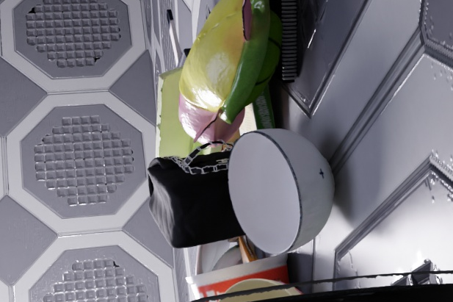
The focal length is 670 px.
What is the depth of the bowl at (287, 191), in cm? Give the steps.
Edge pixels: (279, 128), (279, 254)
True size ≈ 11.5 cm
Size in pixels = 254 - 128 = 126 px
Depth = focal length × true size / size in pixels = 670 × 11.5 / 126 = 61.2 cm
